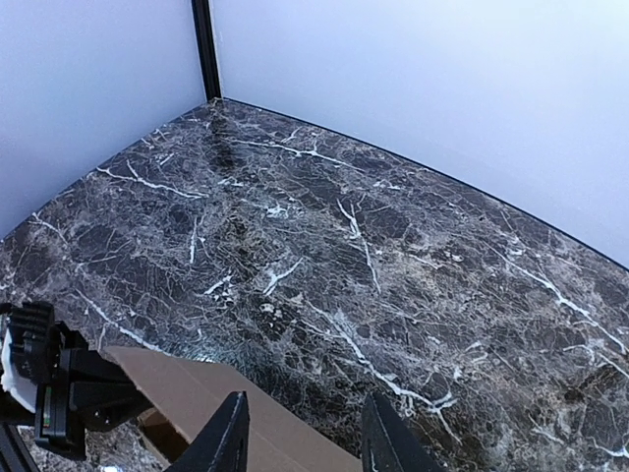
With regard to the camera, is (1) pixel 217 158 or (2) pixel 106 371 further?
(1) pixel 217 158

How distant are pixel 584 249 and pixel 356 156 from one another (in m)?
0.437

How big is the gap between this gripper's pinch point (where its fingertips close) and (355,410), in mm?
239

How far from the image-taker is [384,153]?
591mm

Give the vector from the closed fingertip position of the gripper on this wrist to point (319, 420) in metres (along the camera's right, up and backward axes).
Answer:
(0.014, -0.123, -0.197)

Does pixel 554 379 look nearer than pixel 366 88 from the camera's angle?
Yes

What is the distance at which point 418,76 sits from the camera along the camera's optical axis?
1.635ft

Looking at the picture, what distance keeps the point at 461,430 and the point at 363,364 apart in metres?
0.126

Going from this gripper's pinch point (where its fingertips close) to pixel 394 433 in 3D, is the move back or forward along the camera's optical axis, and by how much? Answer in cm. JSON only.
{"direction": "back", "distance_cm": 2.5}

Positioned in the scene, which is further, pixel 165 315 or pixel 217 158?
pixel 217 158

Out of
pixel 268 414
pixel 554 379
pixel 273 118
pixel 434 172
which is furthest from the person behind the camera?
pixel 273 118

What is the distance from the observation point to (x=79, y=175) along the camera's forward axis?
60.4 centimetres

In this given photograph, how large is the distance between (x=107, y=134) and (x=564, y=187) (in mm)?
893

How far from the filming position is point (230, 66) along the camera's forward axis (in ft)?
2.423

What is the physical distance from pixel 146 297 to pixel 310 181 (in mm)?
303

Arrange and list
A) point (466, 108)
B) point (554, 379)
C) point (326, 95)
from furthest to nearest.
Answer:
point (326, 95) → point (466, 108) → point (554, 379)

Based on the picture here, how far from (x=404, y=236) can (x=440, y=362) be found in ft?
0.607

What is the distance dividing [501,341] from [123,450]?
1.411 feet

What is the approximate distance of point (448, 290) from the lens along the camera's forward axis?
0.390 m

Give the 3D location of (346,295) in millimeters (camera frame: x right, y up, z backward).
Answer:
(48, -68, -388)

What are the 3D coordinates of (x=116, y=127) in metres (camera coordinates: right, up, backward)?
(-0.419, 0.243, -0.641)

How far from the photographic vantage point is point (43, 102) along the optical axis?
473mm

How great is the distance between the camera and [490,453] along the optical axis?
0.252 metres

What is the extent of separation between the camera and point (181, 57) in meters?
0.699

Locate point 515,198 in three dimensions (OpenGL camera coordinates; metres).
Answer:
(0.366, 0.068, -0.506)

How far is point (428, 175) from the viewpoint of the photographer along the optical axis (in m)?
0.548

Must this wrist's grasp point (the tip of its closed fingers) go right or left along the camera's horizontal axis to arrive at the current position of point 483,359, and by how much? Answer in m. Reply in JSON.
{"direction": "right", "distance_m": 0.199}
